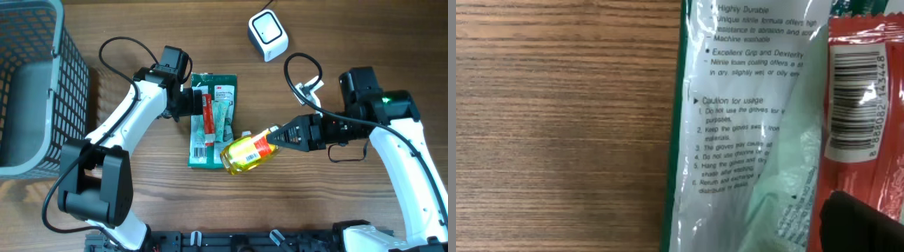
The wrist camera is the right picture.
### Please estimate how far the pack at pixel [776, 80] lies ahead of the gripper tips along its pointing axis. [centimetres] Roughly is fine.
5 centimetres more.

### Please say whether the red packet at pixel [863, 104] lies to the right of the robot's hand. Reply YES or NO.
YES

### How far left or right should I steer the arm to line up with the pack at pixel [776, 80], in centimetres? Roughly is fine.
Estimate: 6 centimetres right.

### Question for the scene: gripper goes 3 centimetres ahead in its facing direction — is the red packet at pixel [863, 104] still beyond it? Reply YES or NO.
NO

